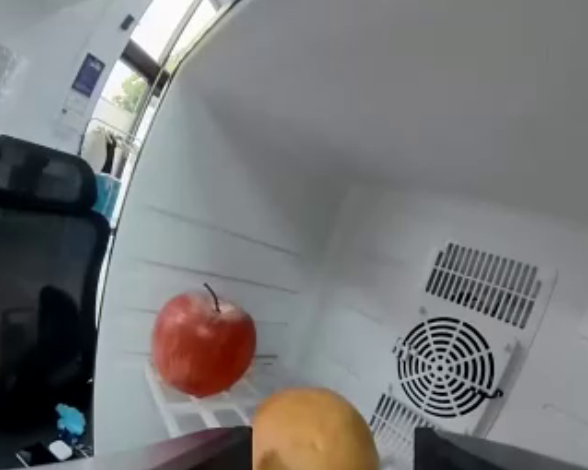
From where the picture was taken, the spot at pixel (561,179) is about 118 mm away.
The range from the camera to the spot at pixel (424,347) is 195 mm.
From the lens, the apple at (203,341) is about 176 mm away.
The difference in camera distance, the spot at pixel (153,164) minus the spot at pixel (493,352), is 49 mm.
